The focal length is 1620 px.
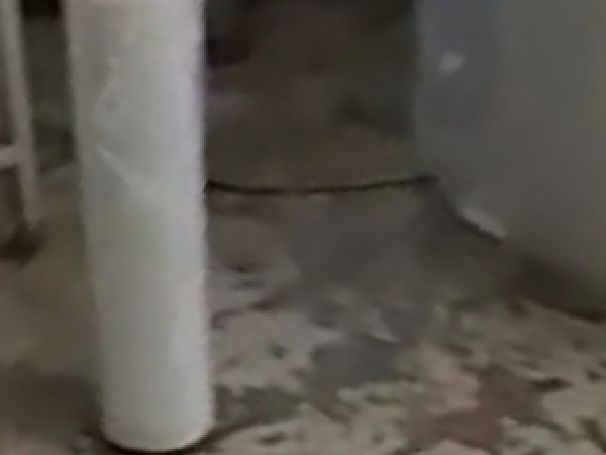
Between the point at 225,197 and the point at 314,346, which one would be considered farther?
the point at 225,197

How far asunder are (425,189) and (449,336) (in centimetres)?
30.9

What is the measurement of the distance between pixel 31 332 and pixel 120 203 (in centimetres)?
49.1

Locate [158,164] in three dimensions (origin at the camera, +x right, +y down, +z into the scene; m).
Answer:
(-0.133, -0.058, 1.483)

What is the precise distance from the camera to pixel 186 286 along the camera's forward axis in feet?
5.035

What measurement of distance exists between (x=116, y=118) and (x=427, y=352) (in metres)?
0.499

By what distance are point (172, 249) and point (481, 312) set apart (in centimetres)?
48.0

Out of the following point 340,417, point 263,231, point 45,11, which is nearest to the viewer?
point 340,417

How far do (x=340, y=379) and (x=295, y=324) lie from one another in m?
0.102

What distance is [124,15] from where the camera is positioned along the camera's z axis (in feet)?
4.691

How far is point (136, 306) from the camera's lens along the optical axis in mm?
1571

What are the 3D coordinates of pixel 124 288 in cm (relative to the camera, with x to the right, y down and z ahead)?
(-17.5, 5.9, 157.3)

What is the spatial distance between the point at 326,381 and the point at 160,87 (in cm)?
46.4

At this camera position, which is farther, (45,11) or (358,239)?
(45,11)

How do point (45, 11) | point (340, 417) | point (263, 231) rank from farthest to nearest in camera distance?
point (45, 11), point (263, 231), point (340, 417)

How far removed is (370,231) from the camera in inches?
77.87

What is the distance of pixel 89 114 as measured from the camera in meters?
1.487

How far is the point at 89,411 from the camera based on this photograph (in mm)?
1666

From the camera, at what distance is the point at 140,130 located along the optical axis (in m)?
1.468

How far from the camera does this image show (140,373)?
161.2 centimetres

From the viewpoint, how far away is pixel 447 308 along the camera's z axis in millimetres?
1859

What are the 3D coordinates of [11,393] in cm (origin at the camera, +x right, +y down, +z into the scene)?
(-31.9, 18.1, 174.7)
